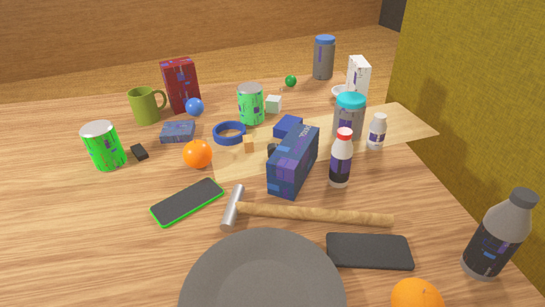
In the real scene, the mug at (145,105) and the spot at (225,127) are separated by 24.0 centimetres, point to point.
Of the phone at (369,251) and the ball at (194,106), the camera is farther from the ball.
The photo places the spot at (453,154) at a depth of 94.7 centimetres.
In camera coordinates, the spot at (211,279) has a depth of 50.0 centimetres.
